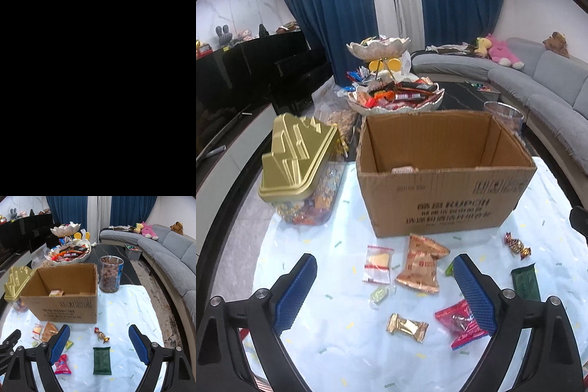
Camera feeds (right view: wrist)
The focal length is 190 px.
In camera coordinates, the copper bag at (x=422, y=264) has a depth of 24 centimeters.
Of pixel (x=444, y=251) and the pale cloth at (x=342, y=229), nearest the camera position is pixel (x=444, y=251).
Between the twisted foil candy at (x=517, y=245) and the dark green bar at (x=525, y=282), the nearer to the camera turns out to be the dark green bar.
